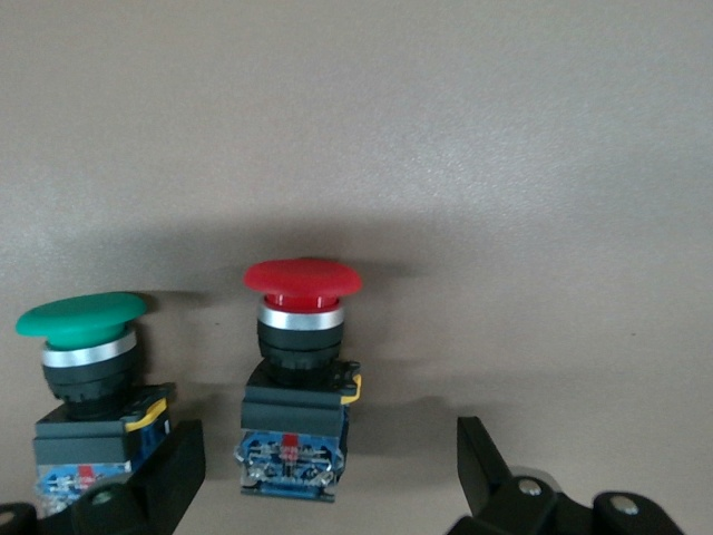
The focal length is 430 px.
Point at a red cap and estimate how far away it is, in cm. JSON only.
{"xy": [295, 284], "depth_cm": 14.1}
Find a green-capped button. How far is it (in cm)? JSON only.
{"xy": [82, 322], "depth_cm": 14.3}
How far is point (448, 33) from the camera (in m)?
0.150
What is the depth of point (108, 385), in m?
0.149
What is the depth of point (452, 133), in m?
0.155
